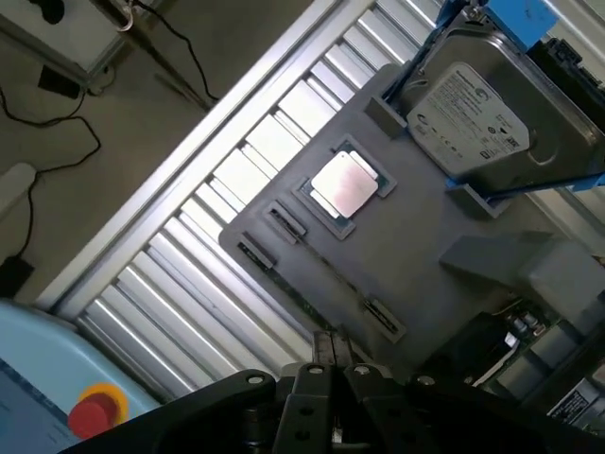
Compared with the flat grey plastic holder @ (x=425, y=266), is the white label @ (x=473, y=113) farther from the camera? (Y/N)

N.

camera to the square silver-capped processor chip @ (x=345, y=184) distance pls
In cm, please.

29.2

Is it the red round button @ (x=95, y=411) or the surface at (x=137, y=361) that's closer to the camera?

red round button @ (x=95, y=411)

